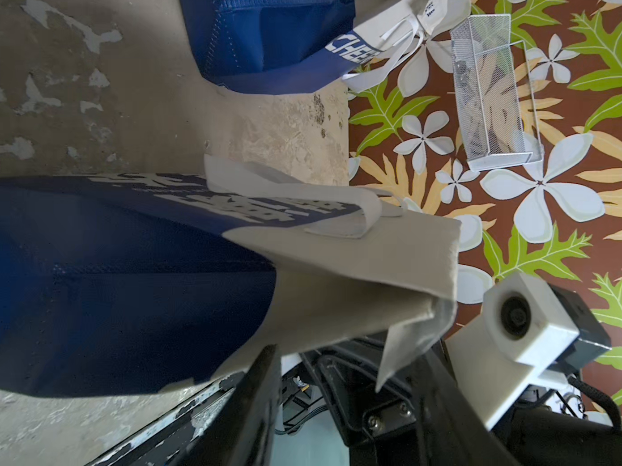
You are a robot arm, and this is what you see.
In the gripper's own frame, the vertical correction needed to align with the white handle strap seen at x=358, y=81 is 3 cm up.
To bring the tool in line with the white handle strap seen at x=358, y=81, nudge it right.
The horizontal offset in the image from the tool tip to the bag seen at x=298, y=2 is 5 cm left.
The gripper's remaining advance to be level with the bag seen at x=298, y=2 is 28 cm.
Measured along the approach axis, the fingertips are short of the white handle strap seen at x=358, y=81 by 34 cm.
